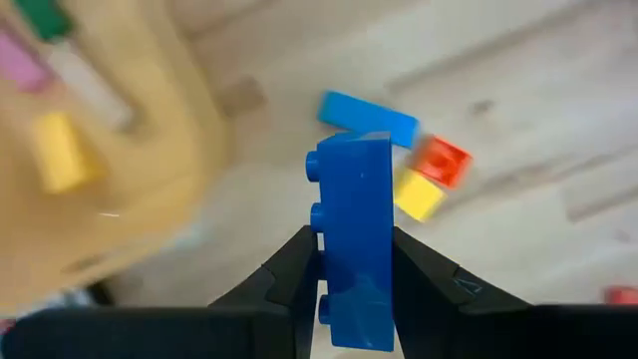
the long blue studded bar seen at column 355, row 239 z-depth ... 9 cm
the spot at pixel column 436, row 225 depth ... 29 cm
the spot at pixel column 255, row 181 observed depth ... 28 cm
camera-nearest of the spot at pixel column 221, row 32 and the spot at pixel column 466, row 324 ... the spot at pixel column 466, row 324
